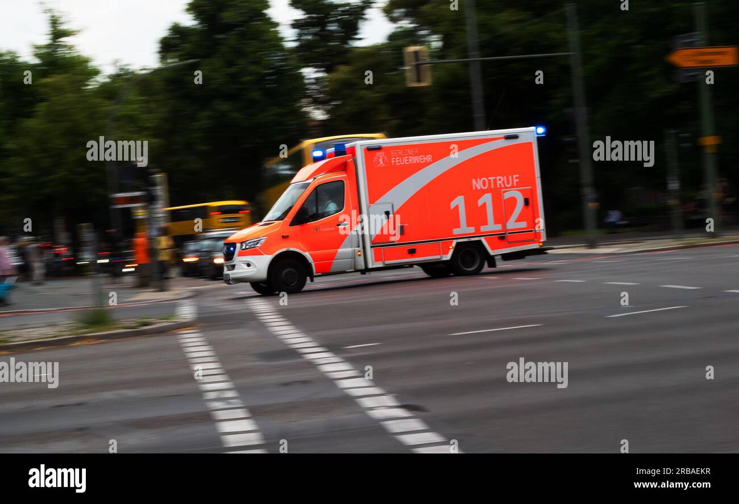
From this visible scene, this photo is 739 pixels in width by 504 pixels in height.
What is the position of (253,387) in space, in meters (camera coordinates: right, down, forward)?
(-1.10, 1.29, 8.61)

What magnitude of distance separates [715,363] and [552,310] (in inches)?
175

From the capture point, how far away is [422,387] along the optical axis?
8.13 meters

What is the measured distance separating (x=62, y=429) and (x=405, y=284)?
12688 millimetres

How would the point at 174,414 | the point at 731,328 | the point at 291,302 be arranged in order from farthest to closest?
the point at 291,302
the point at 731,328
the point at 174,414

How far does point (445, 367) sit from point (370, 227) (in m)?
10.3

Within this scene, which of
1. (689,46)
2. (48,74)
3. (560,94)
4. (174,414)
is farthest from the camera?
(48,74)

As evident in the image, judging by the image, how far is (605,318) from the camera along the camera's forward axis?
38.9 feet

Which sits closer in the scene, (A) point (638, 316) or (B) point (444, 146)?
(A) point (638, 316)

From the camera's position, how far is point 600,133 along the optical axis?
3628 centimetres

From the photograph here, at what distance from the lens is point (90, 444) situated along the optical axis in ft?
22.0

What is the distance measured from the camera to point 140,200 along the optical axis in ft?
70.8

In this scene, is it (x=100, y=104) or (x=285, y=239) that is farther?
(x=100, y=104)

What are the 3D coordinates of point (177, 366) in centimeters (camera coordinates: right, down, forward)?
(-216, 129, 1022)

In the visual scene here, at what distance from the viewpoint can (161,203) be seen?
26719 mm

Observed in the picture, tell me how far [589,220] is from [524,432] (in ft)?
77.4

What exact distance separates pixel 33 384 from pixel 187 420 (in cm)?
330

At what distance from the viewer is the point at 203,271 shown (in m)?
32.3

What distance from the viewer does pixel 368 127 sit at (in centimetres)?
5400

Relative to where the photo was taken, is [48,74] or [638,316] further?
[48,74]

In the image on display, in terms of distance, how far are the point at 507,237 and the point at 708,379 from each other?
40.1 feet

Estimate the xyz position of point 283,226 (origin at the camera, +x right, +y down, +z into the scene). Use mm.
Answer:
(-1755, -519, 18688)

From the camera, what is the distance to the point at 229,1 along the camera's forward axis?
164 ft
